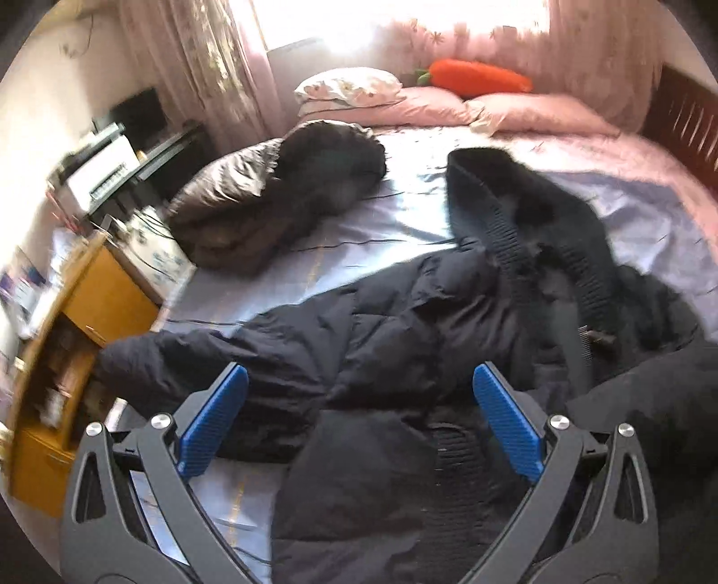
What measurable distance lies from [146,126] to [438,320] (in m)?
1.928

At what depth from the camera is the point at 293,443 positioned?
0.211 metres

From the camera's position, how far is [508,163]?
42.2 centimetres

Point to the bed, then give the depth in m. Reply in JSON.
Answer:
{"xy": [404, 211], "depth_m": 0.500}

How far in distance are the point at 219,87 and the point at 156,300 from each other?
1093 millimetres

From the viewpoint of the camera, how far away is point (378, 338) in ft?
0.819

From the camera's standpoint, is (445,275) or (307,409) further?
(445,275)

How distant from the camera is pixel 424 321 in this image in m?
0.257

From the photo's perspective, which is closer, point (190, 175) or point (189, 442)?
point (189, 442)

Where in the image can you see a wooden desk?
(85, 324)

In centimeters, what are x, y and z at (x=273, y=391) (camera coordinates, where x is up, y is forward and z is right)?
(-9.7, 23.3, -7.8)

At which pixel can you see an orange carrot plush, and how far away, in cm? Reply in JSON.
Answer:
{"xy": [480, 81], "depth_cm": 82.4}

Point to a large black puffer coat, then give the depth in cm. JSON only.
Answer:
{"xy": [404, 333], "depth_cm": 24.7}

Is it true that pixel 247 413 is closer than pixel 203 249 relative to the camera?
Yes

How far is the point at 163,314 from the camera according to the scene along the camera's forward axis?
0.461 meters

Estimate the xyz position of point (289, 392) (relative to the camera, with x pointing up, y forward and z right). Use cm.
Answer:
(-9.7, 23.4, -6.3)

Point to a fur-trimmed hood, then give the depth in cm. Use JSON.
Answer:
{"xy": [538, 207], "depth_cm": 39.5}

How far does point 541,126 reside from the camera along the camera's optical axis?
0.685 meters

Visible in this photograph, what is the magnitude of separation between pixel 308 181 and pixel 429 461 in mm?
459

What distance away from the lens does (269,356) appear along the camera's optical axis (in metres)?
0.253

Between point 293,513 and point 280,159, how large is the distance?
1.659ft

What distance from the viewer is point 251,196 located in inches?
16.89
